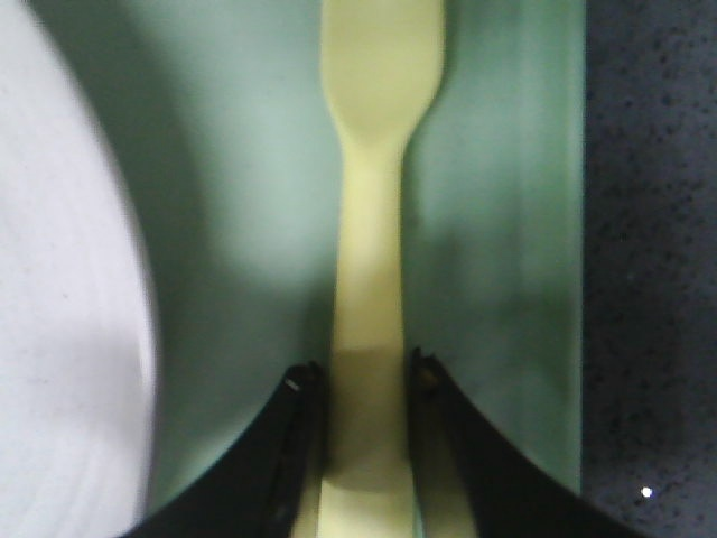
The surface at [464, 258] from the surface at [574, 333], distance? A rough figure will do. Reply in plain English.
Straight-line distance, the surface at [464, 258] to the surface at [574, 333]: 1 inch.
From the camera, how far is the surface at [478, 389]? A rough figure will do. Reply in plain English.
The camera depth at the surface at [478, 389] is 5 inches.
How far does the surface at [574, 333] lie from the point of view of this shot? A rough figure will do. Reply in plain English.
The distance from the camera to the surface at [574, 333] is 5 inches.
